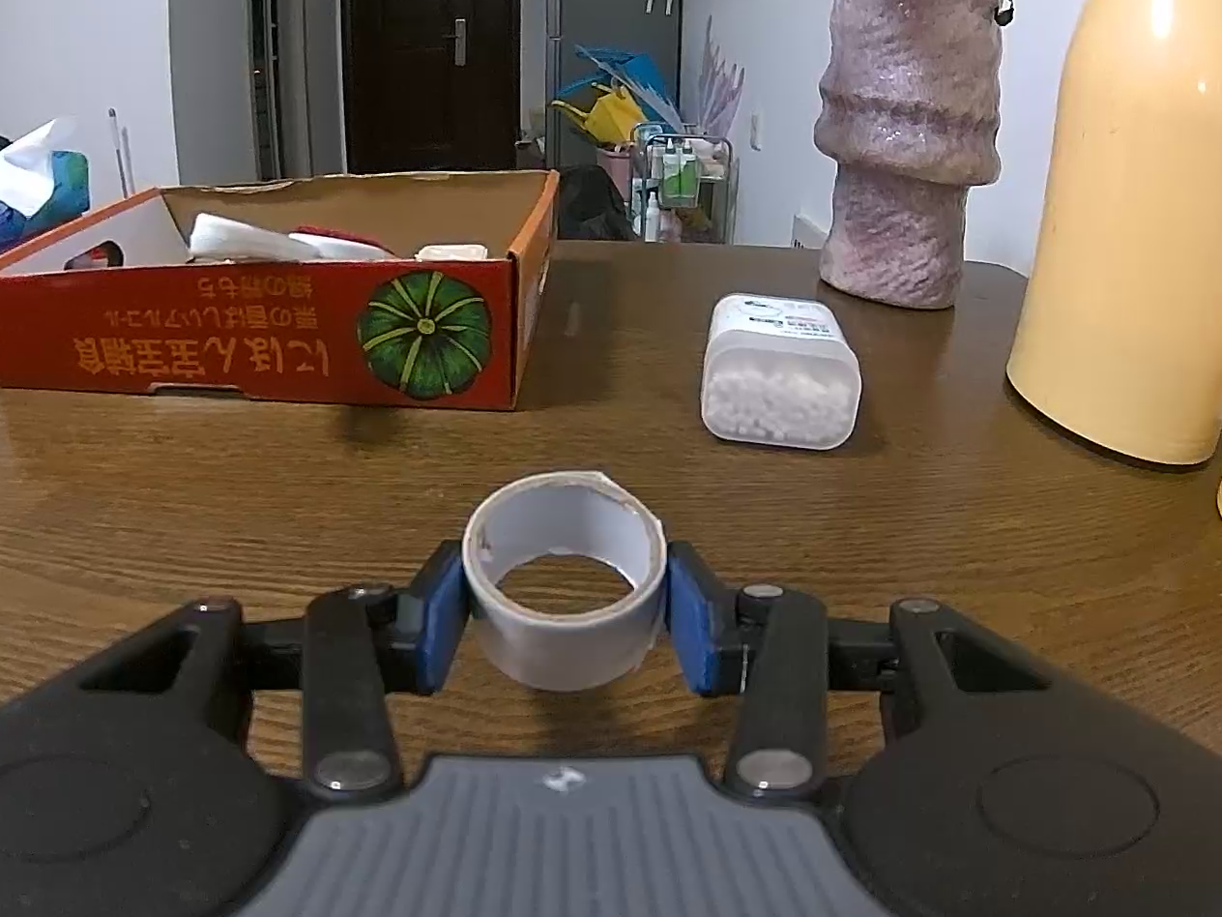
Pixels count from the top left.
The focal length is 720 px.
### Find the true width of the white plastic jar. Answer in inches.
2.5 inches

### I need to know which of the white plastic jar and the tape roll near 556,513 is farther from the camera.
the white plastic jar

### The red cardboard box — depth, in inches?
11.7 inches

